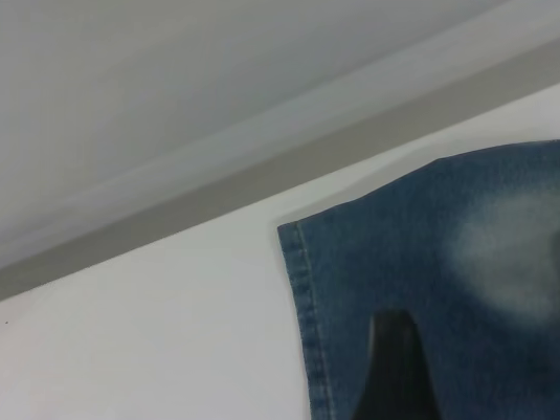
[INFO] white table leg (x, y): No white table leg visible.
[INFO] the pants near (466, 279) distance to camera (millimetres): 442
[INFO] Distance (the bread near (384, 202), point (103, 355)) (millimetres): Not found.
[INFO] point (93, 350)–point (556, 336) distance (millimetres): 341
